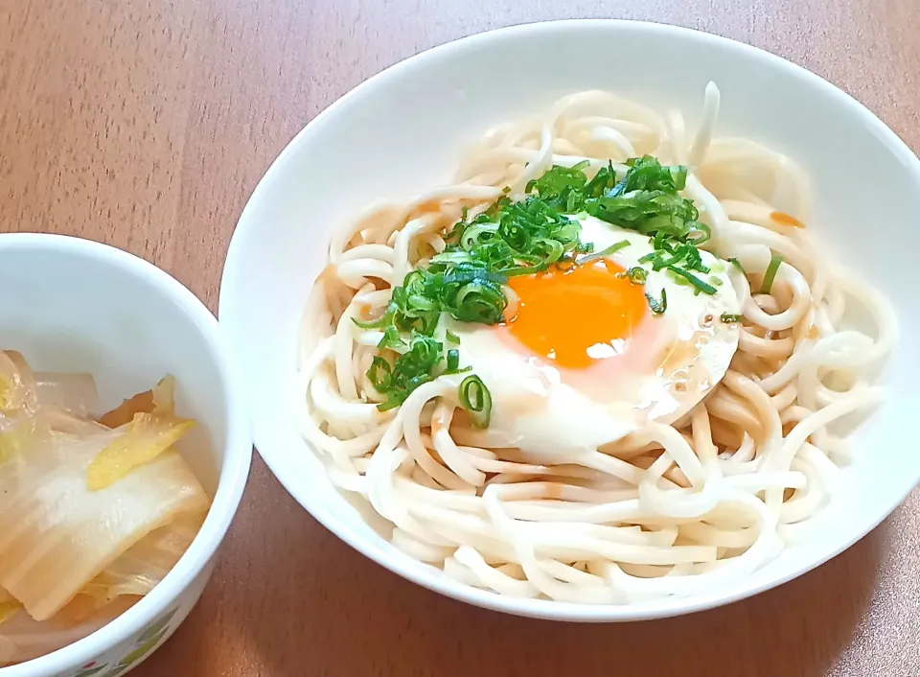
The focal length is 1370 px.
Input: The egg white closer than 23 in to the lens?
Output: yes
Input: need distance the spot at (557, 80) to the yellow vegetable piece @ (139, 435)
Output: Looks like 7 in.
Input: What is the depth value of the yellow vegetable piece @ (139, 435)?
Output: Depth: 13 in.
Input: How much distance separates the camera from the egg yolk?
Output: About 15 in from the camera.
Input: Between the spot at (318, 13) and the spot at (731, 426), which is further from where the shot was taken?
Output: The spot at (318, 13) is farther.
Input: what is distance of the spot at (557, 80) to the camera
Output: Depth: 17 in.
